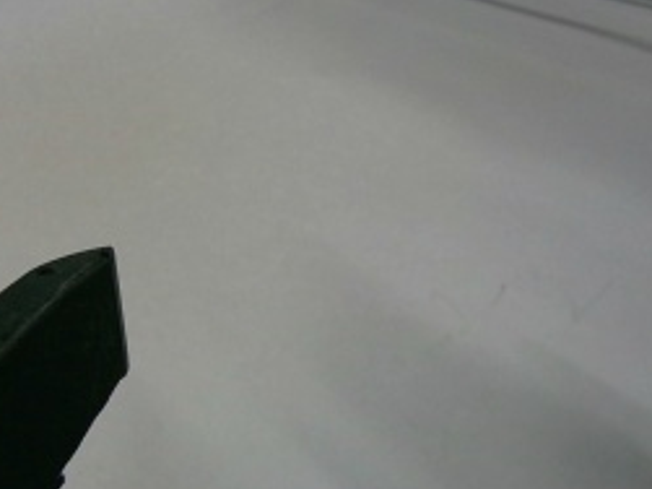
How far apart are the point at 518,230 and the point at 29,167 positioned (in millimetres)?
186

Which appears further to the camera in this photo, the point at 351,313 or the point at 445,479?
the point at 351,313

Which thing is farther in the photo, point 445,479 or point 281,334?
point 281,334

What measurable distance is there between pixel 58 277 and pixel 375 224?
101mm

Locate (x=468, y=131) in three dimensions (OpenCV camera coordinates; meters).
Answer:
(0.046, -0.036, 0.177)

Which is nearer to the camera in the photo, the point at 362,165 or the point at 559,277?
the point at 559,277

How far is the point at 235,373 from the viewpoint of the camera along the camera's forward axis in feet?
0.493

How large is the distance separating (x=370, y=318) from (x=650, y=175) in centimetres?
8.7

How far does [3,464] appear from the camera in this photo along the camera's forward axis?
6.5 centimetres

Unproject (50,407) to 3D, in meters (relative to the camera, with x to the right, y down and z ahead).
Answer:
(-0.035, 0.021, 0.074)

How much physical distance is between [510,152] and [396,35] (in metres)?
0.076

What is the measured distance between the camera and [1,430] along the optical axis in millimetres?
65

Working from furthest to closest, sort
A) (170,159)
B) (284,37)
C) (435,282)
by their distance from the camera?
(284,37)
(170,159)
(435,282)

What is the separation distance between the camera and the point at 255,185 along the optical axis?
188 millimetres

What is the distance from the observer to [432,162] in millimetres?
174

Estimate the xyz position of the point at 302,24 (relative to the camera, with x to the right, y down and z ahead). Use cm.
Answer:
(-1.0, -9.2, 23.5)

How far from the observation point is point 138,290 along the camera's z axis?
17.5 centimetres

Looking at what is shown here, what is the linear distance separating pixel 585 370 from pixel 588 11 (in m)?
0.135

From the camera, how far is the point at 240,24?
24.7cm

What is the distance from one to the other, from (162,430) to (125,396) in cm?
1.6

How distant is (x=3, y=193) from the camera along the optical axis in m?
0.220

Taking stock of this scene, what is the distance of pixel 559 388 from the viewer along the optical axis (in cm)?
12.6

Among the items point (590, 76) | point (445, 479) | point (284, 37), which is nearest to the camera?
point (445, 479)
